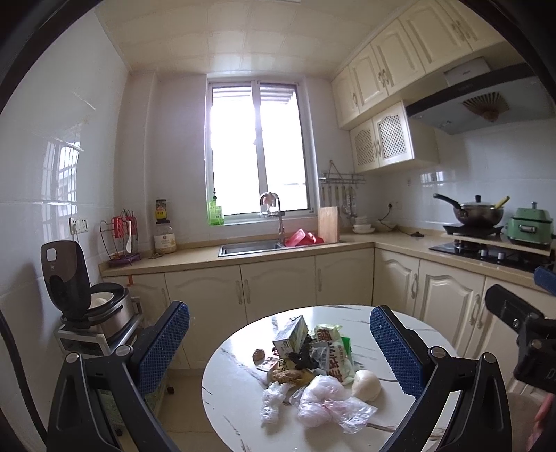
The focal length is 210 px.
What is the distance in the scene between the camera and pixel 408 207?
1.74 m

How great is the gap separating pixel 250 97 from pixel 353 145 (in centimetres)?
107.8

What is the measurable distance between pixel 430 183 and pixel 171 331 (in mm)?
1918

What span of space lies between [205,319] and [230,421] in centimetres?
96.9

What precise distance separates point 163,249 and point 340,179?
157.2cm

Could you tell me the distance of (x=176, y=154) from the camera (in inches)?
59.01

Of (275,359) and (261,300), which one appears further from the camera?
(261,300)

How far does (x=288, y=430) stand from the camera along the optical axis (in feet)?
0.80

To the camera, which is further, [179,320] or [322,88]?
[322,88]

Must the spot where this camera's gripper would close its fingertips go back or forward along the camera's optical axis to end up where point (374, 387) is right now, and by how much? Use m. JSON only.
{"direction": "forward", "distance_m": 0.165}

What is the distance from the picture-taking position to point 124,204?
126.6 centimetres

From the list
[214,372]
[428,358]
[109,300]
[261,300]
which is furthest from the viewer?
[261,300]

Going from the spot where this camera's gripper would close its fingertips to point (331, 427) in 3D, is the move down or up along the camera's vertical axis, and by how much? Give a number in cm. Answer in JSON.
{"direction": "down", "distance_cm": 22.9}

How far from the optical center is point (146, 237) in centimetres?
134.2

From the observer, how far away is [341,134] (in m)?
1.86

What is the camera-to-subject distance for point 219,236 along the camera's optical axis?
5.456 feet

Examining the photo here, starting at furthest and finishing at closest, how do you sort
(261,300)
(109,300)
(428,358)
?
1. (261,300)
2. (109,300)
3. (428,358)

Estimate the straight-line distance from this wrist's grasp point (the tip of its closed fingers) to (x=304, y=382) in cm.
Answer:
30.8

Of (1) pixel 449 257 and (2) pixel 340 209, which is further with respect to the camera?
(2) pixel 340 209

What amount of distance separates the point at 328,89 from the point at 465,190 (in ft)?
5.22

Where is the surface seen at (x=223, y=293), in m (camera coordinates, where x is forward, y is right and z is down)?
(1.166, -0.312, 0.248)

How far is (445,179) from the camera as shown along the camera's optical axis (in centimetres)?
126.8

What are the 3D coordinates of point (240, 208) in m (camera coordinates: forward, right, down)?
(1.802, -0.333, -0.322)

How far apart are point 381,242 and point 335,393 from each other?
122.2 cm

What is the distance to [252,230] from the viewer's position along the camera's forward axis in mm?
1726

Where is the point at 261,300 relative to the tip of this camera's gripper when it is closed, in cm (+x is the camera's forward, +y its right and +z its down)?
(109.0, -11.1, 26.0)

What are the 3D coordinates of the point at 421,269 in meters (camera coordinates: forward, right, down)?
(0.997, 0.736, 0.114)
